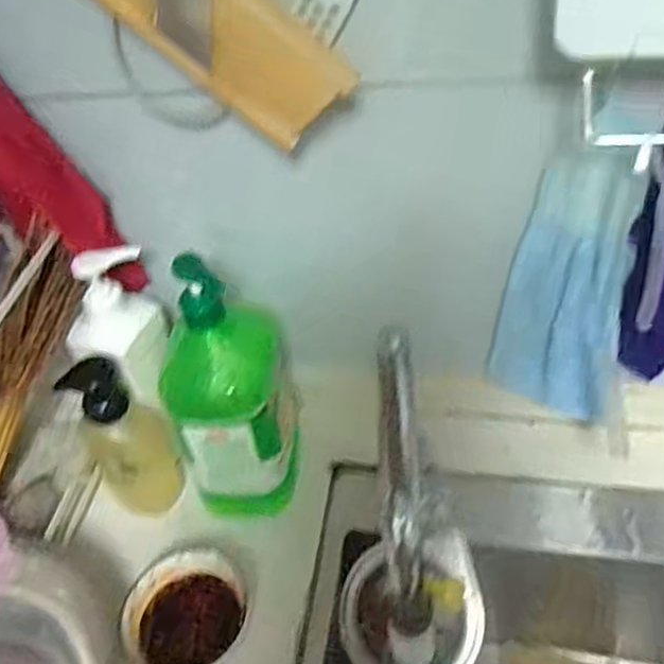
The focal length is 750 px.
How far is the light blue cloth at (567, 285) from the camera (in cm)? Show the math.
Edges: (587, 147), (551, 411)
Real span ≈ 24.0 cm
Span in the image = √((587 − 551)² + (411 − 147)²) = 266 px
Depth = focal length × real span / span in the image = 750 × 24.0 / 266 = 67.7 cm
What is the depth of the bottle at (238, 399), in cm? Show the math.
Edges: (208, 266), (208, 509)
Real span ≈ 23.3 cm
Span in the image = 509 − 266 = 243 px
Depth = focal length × real span / span in the image = 750 × 23.3 / 243 = 71.9 cm
